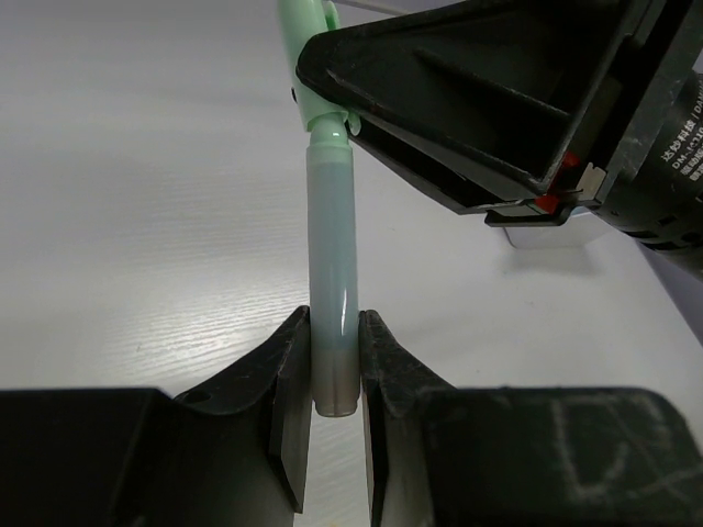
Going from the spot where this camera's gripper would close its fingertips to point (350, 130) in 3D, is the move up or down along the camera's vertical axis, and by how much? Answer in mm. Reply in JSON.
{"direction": "up", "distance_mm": 62}

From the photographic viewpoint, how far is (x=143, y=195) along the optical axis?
31.9 cm

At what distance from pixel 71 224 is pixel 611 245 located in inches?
24.99

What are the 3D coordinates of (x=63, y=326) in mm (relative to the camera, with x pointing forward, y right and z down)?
(257, -176, 34)

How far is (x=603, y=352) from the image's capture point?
1.578 ft

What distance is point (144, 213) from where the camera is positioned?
1.027ft

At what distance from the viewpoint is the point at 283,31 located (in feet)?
0.441

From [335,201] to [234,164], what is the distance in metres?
0.269

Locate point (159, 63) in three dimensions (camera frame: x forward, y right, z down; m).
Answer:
(0.385, -0.176, -0.187)

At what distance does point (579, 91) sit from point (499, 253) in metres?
0.370

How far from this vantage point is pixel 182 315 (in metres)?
0.292

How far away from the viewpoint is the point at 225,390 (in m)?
0.078

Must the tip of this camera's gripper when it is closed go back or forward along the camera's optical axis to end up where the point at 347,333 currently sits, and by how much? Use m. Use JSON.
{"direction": "back", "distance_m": 0.024}

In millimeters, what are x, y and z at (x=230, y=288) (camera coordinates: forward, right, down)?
(317, -92, 14)

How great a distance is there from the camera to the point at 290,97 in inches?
17.35

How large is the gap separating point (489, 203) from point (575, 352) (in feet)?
1.216

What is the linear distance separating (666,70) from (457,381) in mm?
292

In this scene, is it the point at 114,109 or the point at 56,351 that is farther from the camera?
the point at 114,109

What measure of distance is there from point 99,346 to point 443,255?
1.012 ft

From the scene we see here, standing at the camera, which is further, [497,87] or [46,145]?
[46,145]

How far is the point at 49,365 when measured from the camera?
0.246m

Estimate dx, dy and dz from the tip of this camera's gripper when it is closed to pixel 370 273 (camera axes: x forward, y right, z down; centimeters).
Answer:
(23.3, 2.0, -1.2)

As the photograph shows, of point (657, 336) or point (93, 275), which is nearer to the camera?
point (93, 275)

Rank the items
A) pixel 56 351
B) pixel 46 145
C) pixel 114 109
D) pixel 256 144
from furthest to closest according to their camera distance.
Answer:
pixel 256 144 → pixel 114 109 → pixel 46 145 → pixel 56 351

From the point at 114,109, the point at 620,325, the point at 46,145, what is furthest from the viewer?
the point at 620,325

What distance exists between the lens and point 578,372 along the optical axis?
1.464 ft

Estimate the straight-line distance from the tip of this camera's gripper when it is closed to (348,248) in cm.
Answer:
3.0
